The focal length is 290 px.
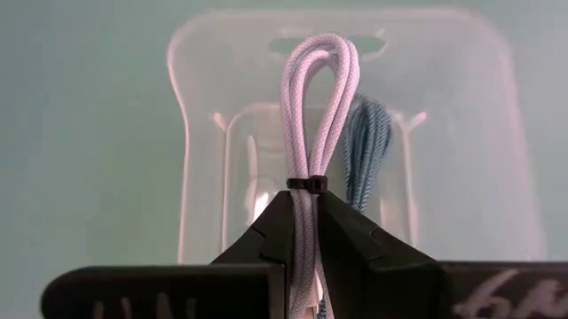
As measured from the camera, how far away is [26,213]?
18.1 cm

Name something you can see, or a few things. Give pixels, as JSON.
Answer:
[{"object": "black tie", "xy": [306, 184]}]

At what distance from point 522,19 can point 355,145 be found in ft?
0.512

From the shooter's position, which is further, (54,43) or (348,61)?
(54,43)

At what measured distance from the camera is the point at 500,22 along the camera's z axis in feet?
0.649

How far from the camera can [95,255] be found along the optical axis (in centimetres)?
17.6

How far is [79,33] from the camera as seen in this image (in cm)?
20.3

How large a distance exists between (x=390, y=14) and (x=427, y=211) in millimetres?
138

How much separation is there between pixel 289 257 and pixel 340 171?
117 millimetres

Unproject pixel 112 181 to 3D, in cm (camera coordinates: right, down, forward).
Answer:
(-11.0, 1.6, 18.4)

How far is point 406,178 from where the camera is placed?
0.181 meters

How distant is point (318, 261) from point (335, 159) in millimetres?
96

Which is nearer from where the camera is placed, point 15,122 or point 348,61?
point 348,61

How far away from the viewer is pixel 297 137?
0.103 meters

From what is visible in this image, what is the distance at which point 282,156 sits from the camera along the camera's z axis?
186mm

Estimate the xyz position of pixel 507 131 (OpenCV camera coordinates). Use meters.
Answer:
(0.147, -0.016, 0.185)

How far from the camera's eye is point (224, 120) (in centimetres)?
19.1

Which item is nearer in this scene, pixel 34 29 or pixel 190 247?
pixel 190 247
